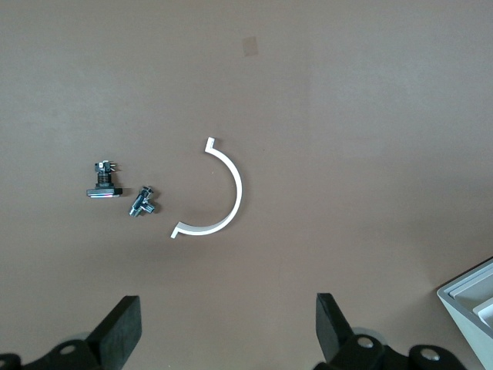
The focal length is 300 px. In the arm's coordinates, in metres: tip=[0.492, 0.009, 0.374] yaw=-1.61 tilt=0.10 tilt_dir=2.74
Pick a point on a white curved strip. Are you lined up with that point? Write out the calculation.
White curved strip: pixel (182, 227)
Spot straight below the gripper: (250, 183)
Gap right in the picture ≈ -0.128 m
Gap up in the picture ≈ -0.078 m
Picture right, in the arm's axes = (cos(yaw), sin(yaw)) = (cos(-1.61), sin(-1.61)) = (-0.039, -0.999)
Picture up, in the arm's axes = (-sin(yaw), cos(yaw)) = (0.999, -0.039)
Move = gap right × picture right + gap up × picture up = -0.128 × (-0.039, -0.999) + (-0.078) × (0.999, -0.039) = (-0.073, 0.131) m
New position = tip + move = (0.492, 0.009) + (-0.073, 0.131) = (0.419, 0.140) m
Distance to move = √((-0.073)² + 0.131²) = 0.150 m
Lined up (within 0.02 m)? 0.150 ≥ 0.02, so no
